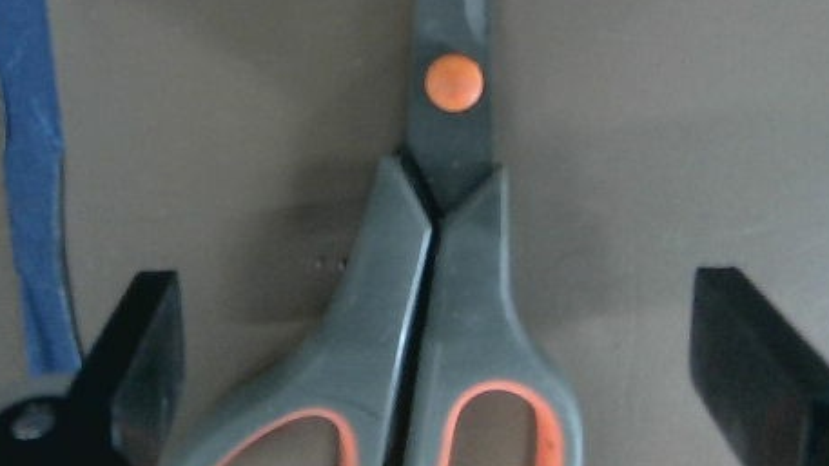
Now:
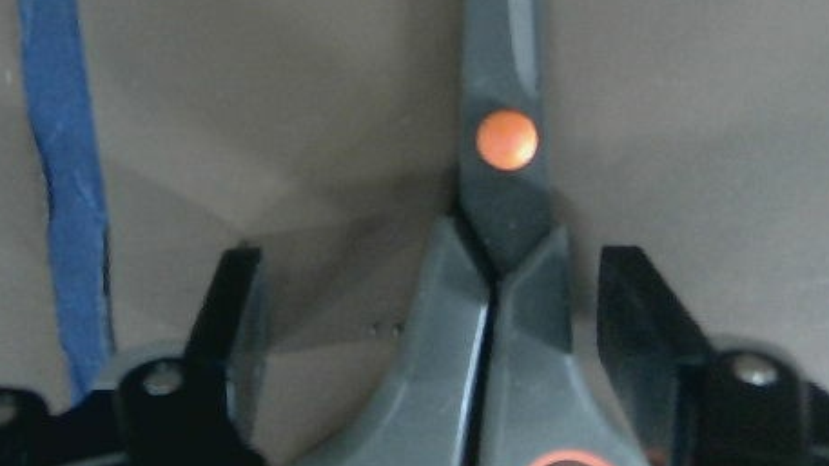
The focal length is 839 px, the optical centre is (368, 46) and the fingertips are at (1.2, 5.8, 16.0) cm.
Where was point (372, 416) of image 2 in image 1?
[314, 344]
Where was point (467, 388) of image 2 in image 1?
[406, 319]
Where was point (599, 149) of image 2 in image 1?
[544, 99]
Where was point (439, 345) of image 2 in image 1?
[381, 278]
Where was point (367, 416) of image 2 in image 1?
[309, 344]
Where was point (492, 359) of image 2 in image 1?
[432, 292]
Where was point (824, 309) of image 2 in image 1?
[749, 256]
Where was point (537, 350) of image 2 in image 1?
[475, 284]
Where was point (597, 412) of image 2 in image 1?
[529, 344]
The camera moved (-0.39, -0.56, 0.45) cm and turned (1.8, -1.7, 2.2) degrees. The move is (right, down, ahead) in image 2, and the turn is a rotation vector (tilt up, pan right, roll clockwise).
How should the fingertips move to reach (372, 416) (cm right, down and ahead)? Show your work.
Same point in image 1: (314, 344)
Lens distortion: small
With the camera's turn undone = (314, 344) rotated by (-1.8, 1.7, -2.2) degrees = (351, 375)
Parallax in y = 375 - 416 = -41 px
Pixels from centre = 375 - 46 = 329 px
Depth = (focal length * move down - pixels from centre * move ahead) / parallax = (839 * (-0.56) - 329 * 0.45) / (-41) = (-469.84 - 148.05) / (-41) = -617.89 / (-41) = 15.1 cm
Right of the camera = (x - centre x) * depth / focal length = (372 - 368) * 15.1 / 839 = 0.1 cm
Down from the camera = (y - centre y) * depth / focal length = (416 - 46) * 15.1 / 839 = 6.7 cm
From the fingertips = (right, down, depth) - fingertips = (0.1, 6.7, 15.1) - (1.2, 5.8, 16.0) = (-1.1, 0.9, -0.9) cm
Would the fingertips close on that exact spot? yes
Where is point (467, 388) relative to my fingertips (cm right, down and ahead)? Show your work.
Same point in image 1: (406, 319)
Lens distortion: small
With the camera's turn undone = (406, 319) rotated by (-1.8, 1.7, -2.2) degrees = (443, 347)
Parallax in y = 347 - 388 = -41 px
Pixels from centre = 347 - 46 = 301 px
Depth = (focal length * move down - pixels from centre * move ahead) / parallax = (839 * (-0.56) - 301 * 0.45) / (-41) = (-469.84 - 135.45) / (-41) = -605.29 / (-41) = 14.8 cm
Right of the camera = (x - centre x) * depth / focal length = (467 - 368) * 14.8 / 839 = 1.7 cm
Down from the camera = (y - centre y) * depth / focal length = (388 - 46) * 14.8 / 839 = 6.0 cm
From the fingertips = (right, down, depth) - fingertips = (1.7, 6.0, 14.8) - (1.2, 5.8, 16.0) = (0.5, 0.2, -1.2) cm
Would the fingertips close on that exact spot? yes
